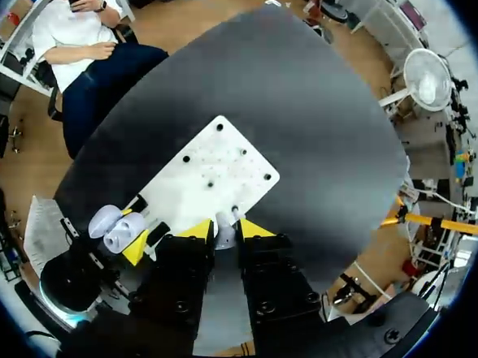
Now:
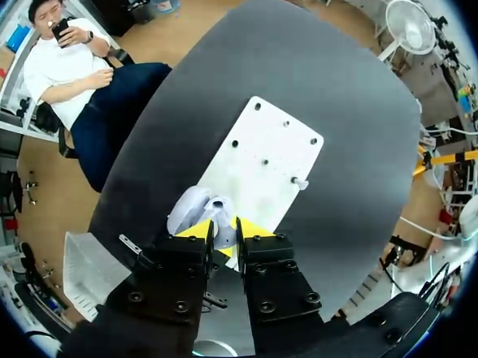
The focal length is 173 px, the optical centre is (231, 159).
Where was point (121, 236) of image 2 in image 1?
[66, 219]
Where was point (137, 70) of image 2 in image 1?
[136, 51]
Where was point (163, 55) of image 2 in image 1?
[172, 38]
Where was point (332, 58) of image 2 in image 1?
[325, 92]
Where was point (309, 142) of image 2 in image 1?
[262, 176]
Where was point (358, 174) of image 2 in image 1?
[308, 220]
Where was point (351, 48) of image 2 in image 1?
[351, 86]
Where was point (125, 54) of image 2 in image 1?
[130, 32]
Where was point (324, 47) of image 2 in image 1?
[320, 78]
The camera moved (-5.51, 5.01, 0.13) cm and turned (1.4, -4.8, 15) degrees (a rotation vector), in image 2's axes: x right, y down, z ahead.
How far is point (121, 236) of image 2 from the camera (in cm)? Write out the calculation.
Match in image 1: (66, 219)
Lens distortion: too large to triangulate
Depth by eye: about 14.3 cm
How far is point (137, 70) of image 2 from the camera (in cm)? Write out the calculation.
Match in image 1: (136, 51)
Lens distortion: too large to triangulate
Depth by eye: about 59.3 cm
